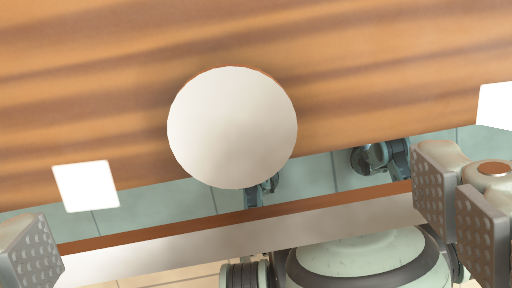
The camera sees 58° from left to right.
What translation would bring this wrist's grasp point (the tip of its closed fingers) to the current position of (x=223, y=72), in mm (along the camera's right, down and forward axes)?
(-10, -60, 107)

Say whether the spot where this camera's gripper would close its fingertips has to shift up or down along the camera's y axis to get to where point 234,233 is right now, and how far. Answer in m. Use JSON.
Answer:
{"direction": "down", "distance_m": 0.035}

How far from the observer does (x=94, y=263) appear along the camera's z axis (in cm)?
28.6

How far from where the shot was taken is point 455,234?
11.8 centimetres

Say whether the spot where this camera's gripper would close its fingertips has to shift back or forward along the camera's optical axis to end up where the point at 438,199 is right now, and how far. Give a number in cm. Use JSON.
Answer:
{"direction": "back", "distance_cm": 2.1}

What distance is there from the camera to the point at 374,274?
0.62 meters

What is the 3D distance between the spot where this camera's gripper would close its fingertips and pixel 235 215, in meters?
0.14

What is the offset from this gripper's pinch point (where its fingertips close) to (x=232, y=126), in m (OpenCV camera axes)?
(-0.006, -0.031, 0.118)

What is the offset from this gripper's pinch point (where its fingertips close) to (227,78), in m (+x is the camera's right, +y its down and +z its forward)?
(-0.008, -0.057, 0.108)

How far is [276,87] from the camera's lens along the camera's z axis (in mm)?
259

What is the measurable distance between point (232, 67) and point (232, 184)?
7.2cm

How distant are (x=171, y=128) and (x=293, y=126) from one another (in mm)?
71

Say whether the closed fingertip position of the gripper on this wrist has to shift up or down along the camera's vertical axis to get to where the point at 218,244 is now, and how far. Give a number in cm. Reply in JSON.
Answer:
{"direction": "down", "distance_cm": 4.2}

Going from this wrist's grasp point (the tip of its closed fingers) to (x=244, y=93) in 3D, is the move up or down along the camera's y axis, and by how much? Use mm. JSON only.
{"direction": "up", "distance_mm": 49}

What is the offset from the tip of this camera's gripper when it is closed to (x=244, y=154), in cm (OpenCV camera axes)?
(0.1, -1.4, 12.5)

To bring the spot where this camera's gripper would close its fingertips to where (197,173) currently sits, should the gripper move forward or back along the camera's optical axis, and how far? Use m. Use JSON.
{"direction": "forward", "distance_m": 0.128}

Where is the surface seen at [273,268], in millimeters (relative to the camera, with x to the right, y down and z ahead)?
(27, 196, 720)

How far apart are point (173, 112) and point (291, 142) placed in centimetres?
7.1

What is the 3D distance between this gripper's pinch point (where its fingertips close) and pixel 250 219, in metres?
0.14

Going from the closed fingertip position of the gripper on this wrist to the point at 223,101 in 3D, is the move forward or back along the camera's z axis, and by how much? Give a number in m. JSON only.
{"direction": "forward", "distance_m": 0.113}
